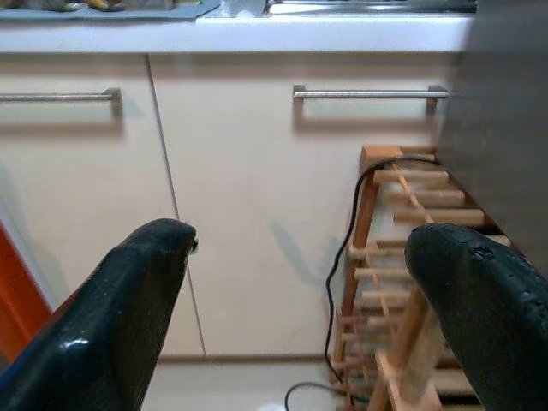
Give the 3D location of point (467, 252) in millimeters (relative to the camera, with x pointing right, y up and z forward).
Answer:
(44, -11, 77)

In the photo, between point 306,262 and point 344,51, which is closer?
point 344,51

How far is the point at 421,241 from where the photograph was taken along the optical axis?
0.096 metres

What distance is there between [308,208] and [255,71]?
22.8 centimetres

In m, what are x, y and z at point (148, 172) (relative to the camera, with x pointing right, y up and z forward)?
(-0.195, 0.046, 0.539)

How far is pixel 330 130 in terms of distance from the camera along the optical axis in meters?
0.484

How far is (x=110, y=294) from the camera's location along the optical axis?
0.205ft

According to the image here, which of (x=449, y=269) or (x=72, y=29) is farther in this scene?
(x=72, y=29)

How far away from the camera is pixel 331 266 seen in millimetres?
637

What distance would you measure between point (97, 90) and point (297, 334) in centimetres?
61.0

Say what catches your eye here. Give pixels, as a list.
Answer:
- wooden rack [399, 258]

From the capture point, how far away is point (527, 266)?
70 millimetres

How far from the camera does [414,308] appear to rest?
35.0cm

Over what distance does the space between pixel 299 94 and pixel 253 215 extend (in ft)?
0.709

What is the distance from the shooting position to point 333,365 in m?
0.803

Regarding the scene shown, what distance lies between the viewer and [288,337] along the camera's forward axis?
2.536 ft

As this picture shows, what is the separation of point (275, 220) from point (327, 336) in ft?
1.121

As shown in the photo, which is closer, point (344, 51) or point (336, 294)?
point (344, 51)
